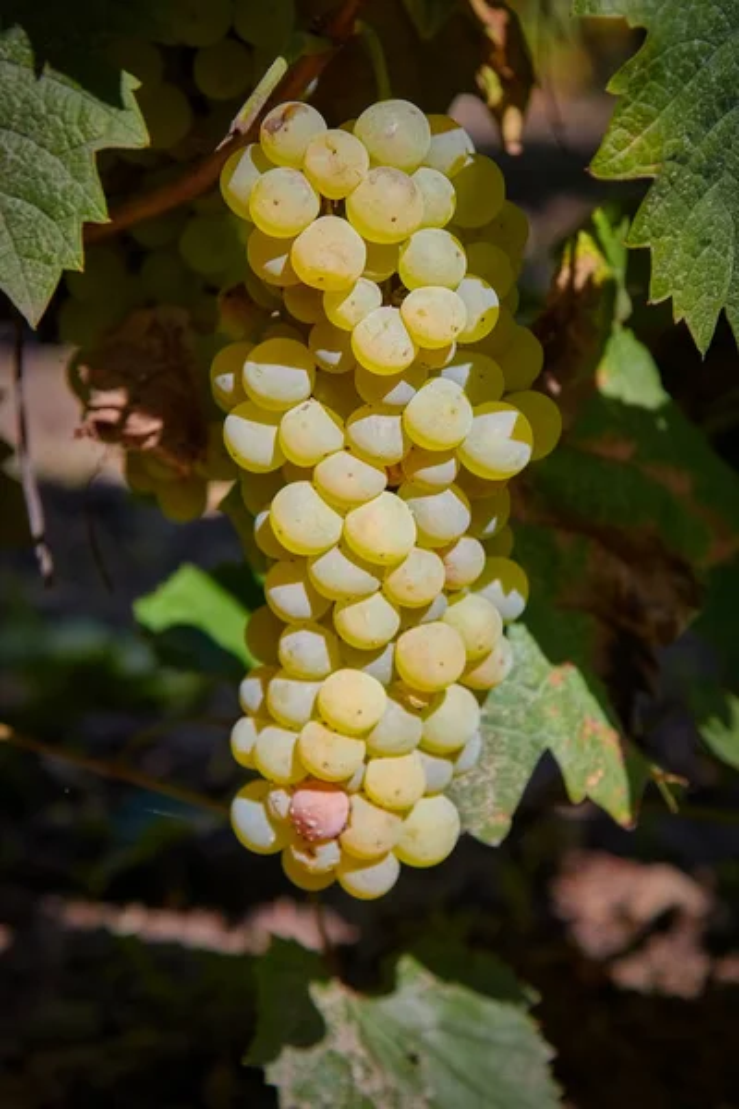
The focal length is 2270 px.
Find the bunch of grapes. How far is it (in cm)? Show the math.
Pixel: (377, 483)
Edges: (361, 893), (388, 100)
Apparent size = √((388 - 361)² + (893 - 100)²) = 793 px
Physical size ≈ 16.7 cm
Depth = focal length · physical size / apparent size = 2270 · 16.7 / 793 = 47.8 cm
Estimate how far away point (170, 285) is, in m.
0.567
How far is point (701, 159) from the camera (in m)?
0.457
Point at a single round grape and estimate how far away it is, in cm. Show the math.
Pixel: (385, 206)
Edges: (350, 220), (420, 191)
Apparent size = √((420 - 350)² + (220 - 191)²) = 76 px
Physical size ≈ 1.5 cm
Depth = focal length · physical size / apparent size = 2270 · 1.5 / 76 = 44.8 cm
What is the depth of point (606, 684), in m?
0.564
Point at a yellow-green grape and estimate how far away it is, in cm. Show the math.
Pixel: (497, 442)
Edges: (484, 475), (510, 405)
Apparent size = √((510 - 484)² + (475 - 405)²) = 75 px
Physical size ≈ 1.6 cm
Depth = focal length · physical size / apparent size = 2270 · 1.6 / 75 = 48.4 cm
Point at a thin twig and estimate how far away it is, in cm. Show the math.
Pixel: (26, 461)
Edges: (15, 316), (47, 586)
Apparent size = √((47 - 15)² + (586 - 316)²) = 272 px
Physical size ≈ 7.0 cm
Depth = focal length · physical size / apparent size = 2270 · 7.0 / 272 = 58.4 cm
